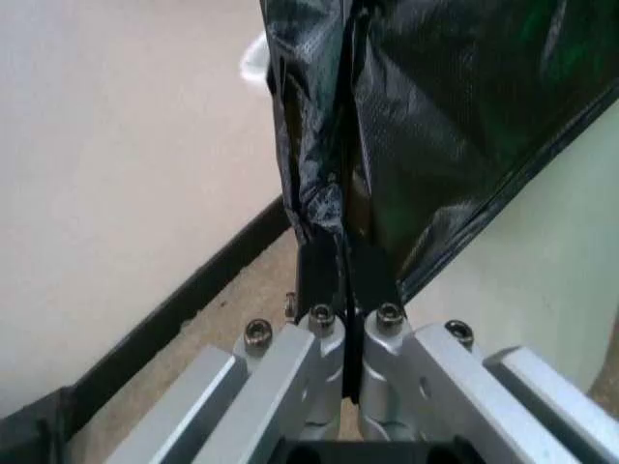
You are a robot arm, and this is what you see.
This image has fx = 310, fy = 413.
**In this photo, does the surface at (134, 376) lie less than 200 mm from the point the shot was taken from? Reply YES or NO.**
NO

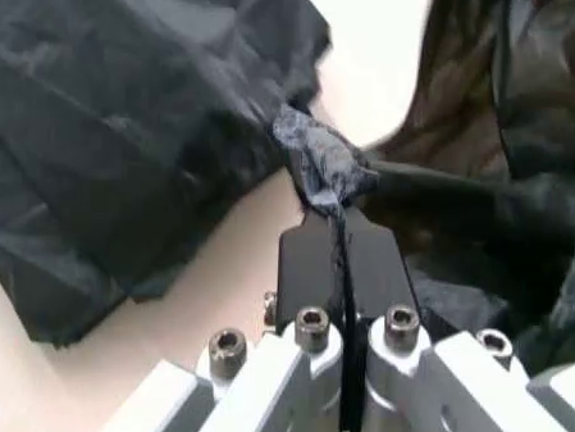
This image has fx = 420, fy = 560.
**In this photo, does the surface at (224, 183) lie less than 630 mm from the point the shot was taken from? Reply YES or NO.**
YES

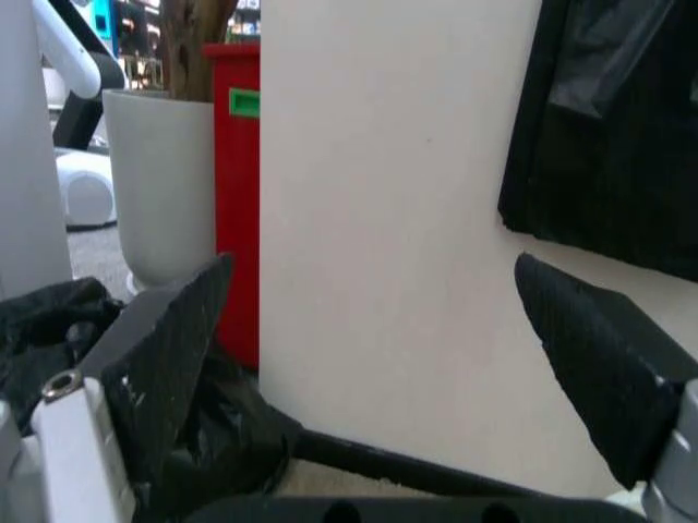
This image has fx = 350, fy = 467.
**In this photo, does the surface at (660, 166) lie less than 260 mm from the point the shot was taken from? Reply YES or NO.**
NO

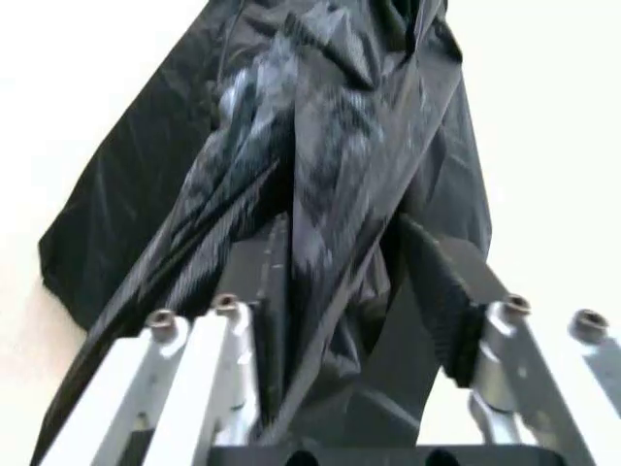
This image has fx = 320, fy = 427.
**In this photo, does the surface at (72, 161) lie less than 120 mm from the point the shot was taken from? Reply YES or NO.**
NO

